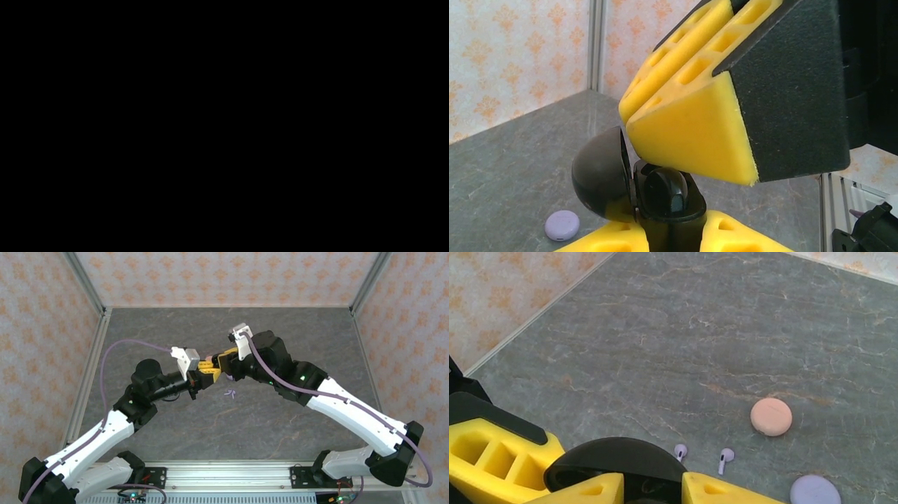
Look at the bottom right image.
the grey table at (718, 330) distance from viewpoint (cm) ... 54.0
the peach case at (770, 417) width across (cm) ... 4.9
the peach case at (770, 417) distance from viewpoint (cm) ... 41.4
